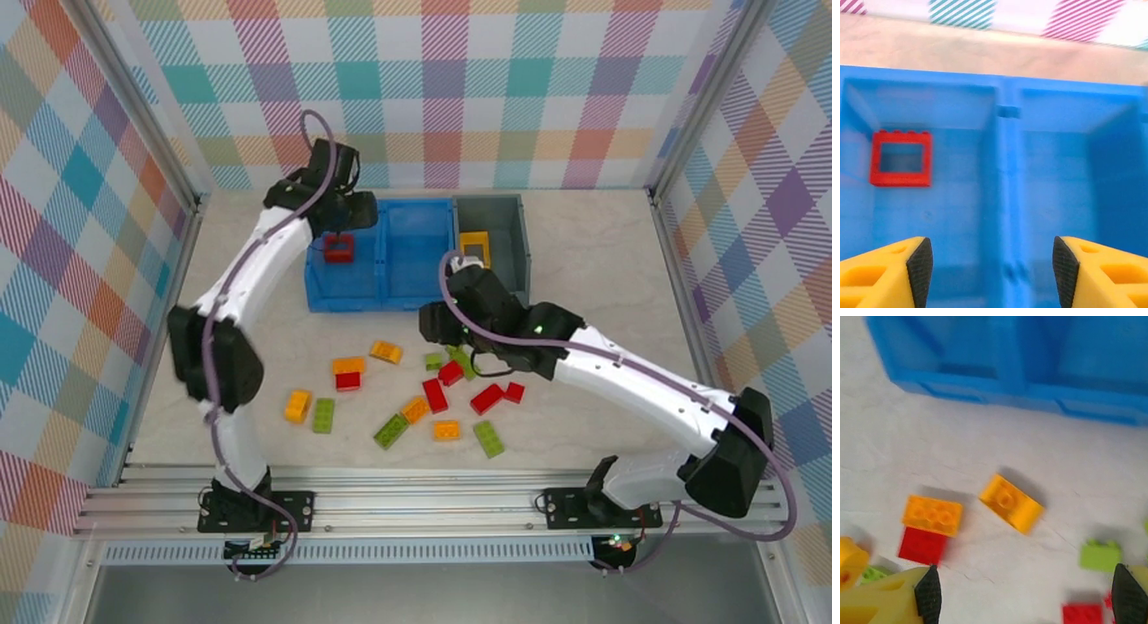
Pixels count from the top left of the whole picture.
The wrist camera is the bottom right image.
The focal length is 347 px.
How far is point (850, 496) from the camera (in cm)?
41.3
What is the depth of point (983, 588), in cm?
32.6
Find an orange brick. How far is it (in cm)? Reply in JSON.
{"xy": [1011, 503], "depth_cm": 32.0}
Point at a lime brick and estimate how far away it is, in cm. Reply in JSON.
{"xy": [1101, 554], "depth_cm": 27.1}
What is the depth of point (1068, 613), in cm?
27.8
